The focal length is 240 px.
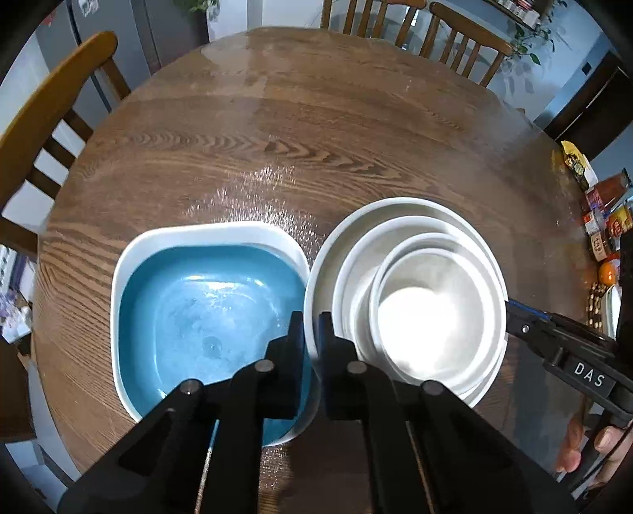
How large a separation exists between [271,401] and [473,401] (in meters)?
0.115

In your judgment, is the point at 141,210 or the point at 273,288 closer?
the point at 273,288

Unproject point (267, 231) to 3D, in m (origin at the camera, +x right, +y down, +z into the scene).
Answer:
(-0.032, -0.017, 0.154)

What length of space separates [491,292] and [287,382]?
132 mm

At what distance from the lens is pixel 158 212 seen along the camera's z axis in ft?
0.591

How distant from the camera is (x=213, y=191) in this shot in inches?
7.57

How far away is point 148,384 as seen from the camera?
0.121 m

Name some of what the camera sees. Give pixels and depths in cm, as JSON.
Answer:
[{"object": "round wooden table", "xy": [317, 138], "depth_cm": 22.4}, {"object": "small white bowl", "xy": [427, 316], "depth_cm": 13.5}, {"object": "square blue dish", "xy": [198, 308], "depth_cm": 14.6}, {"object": "large white plate", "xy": [396, 206], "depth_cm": 13.5}]

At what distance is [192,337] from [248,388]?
0.097 meters

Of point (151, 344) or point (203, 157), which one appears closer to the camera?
point (151, 344)

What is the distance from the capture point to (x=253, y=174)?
0.663 ft

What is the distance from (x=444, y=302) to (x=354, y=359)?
0.279ft

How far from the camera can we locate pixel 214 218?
0.184 metres

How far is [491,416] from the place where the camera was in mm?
152

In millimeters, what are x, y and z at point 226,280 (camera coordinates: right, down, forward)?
(-59, 15, 151)

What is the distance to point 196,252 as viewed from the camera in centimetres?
14.1

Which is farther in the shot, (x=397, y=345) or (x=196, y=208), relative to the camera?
(x=196, y=208)

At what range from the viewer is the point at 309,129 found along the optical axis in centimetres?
22.8
